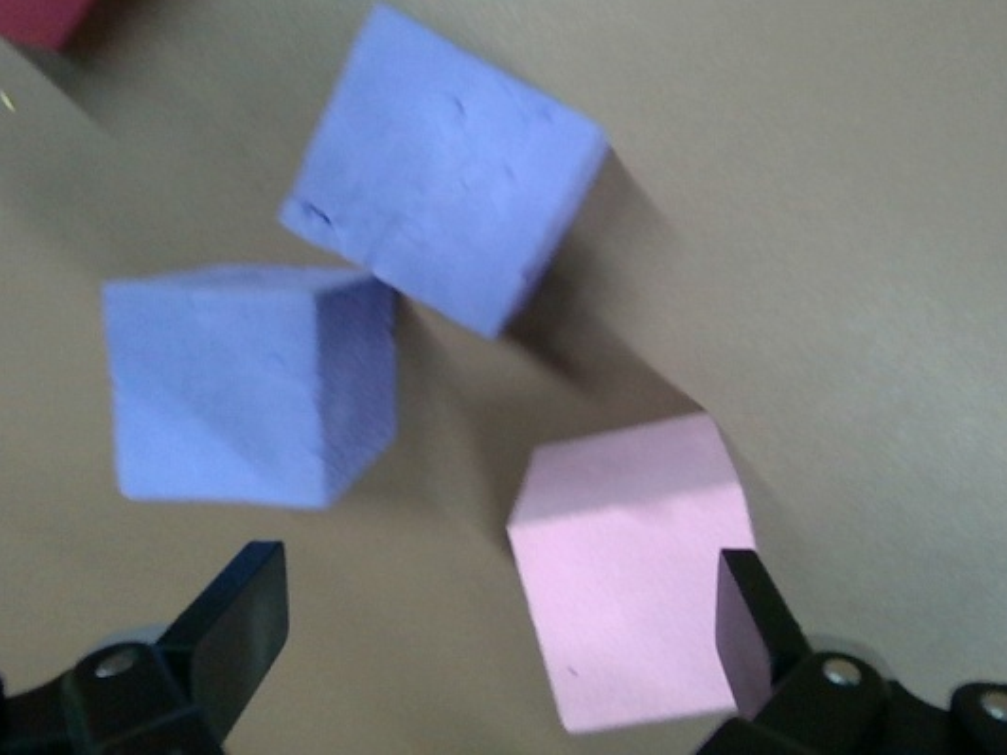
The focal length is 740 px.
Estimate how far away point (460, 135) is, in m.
0.17
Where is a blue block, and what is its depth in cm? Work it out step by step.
Pixel: (449, 176)
Endpoints: (382, 279), (497, 70)
Span in pixels = √((497 − 382)² + (279 − 70)²) = 239 px
True span ≈ 5.8 cm
Distance = focal length × true span ÷ span in pixels = 740 × 5.8 ÷ 239 = 18.0 cm
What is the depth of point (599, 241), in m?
0.23
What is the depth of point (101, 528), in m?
0.27
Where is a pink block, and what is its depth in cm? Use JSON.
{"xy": [625, 517], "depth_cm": 18.2}
